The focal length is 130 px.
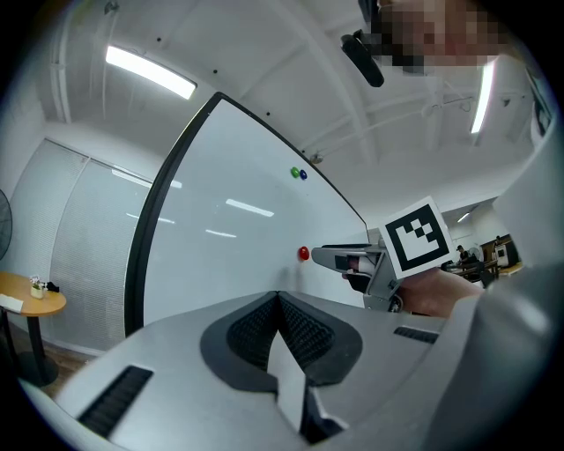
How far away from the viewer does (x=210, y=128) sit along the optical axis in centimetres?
18.4

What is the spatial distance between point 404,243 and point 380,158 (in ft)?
12.030

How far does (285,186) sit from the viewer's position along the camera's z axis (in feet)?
0.964

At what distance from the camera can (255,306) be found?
3.06 inches

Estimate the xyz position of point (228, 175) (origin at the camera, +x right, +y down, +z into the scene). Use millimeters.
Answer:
(-82, -77, 194)

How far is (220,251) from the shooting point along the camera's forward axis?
15.9 cm

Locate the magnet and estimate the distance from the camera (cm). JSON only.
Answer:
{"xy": [303, 255], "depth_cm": 27.0}

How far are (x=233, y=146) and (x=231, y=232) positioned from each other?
158 millimetres

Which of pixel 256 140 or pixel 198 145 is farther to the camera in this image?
pixel 256 140

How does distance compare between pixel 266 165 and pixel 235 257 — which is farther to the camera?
pixel 266 165

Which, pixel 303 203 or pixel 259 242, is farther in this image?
pixel 303 203

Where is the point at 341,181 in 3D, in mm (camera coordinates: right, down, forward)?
(1549, -1107, 3153)

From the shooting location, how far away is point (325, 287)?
31.5 centimetres

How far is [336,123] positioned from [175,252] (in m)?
2.890

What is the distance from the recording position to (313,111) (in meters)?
1.832

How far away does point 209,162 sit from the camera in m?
0.174

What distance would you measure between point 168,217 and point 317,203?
1.188 ft

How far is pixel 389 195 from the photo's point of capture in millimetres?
2540
